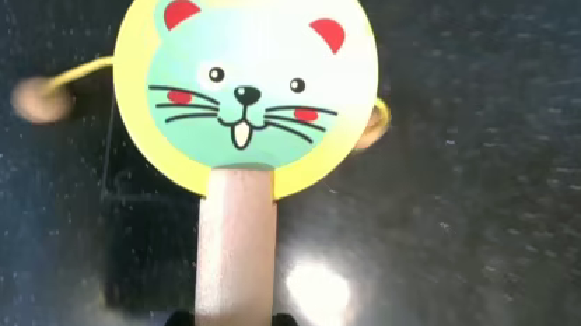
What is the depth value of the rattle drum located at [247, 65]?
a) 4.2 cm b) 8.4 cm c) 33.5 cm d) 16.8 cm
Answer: b) 8.4 cm
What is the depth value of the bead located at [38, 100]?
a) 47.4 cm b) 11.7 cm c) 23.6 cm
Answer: b) 11.7 cm
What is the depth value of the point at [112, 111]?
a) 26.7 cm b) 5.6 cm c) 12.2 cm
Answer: c) 12.2 cm
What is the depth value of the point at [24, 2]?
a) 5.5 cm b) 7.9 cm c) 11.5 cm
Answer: c) 11.5 cm
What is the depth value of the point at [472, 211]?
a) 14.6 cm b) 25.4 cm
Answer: a) 14.6 cm
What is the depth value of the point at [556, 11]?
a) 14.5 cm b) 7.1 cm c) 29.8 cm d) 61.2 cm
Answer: a) 14.5 cm
